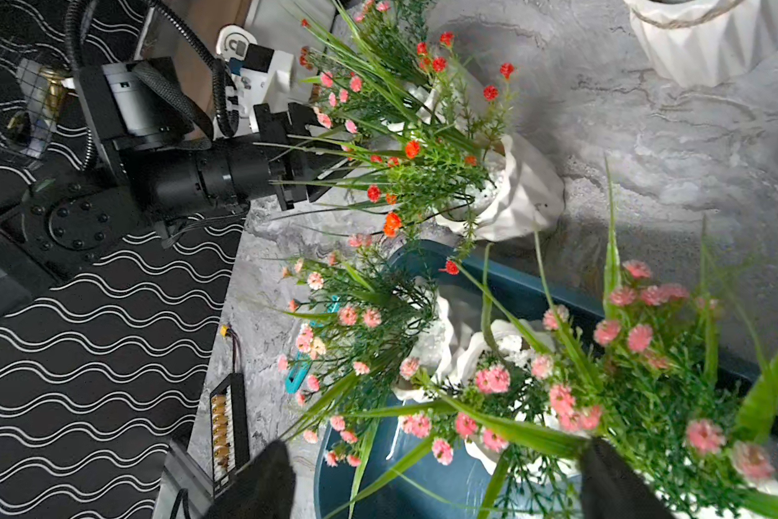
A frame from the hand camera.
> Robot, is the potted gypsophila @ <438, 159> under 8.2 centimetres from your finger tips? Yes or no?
no
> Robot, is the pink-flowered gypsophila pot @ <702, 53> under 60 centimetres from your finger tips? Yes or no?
yes
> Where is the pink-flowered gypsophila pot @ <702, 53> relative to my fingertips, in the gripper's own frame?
right 16.4 centimetres, up 6.3 centimetres and forward 22.1 centimetres
